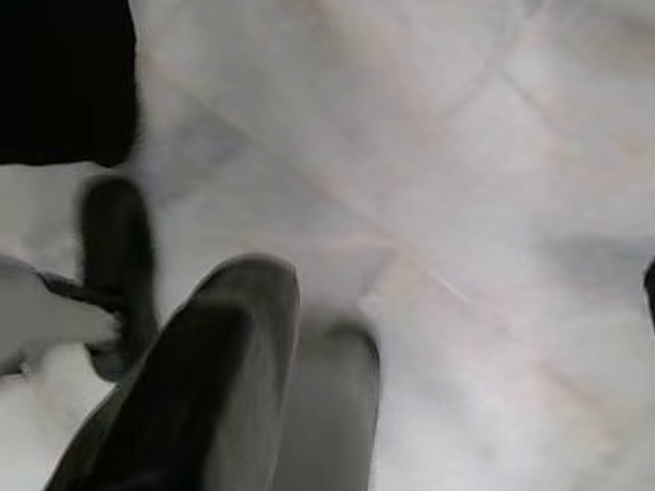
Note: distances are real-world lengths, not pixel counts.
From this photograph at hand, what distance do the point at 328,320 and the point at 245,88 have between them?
239 mm

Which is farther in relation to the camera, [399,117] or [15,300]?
[399,117]

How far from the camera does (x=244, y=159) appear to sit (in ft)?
2.106

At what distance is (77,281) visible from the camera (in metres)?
0.665

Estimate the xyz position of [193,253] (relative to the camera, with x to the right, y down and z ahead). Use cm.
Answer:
(-12.9, 0.7, 65.2)

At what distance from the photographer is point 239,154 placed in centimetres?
64.2

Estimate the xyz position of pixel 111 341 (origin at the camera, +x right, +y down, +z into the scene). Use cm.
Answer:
(-18.9, 8.3, 59.6)

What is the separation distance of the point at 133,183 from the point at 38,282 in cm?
19.1

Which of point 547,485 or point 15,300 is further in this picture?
point 547,485

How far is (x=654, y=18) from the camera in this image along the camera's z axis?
1.981ft

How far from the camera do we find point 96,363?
0.635 meters

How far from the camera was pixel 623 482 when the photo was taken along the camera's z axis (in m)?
0.627

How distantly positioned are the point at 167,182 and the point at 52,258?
0.454 feet

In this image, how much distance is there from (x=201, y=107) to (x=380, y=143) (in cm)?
17.7

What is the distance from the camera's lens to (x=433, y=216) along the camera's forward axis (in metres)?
0.628

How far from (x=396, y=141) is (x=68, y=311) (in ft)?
1.061

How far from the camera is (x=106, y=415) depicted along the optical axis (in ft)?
0.215

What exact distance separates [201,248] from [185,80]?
16.5cm

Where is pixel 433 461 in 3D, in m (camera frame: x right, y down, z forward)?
(0.104, 0.209, 0.638)

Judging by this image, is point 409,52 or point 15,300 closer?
point 15,300

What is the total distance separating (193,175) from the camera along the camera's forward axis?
64.7 centimetres
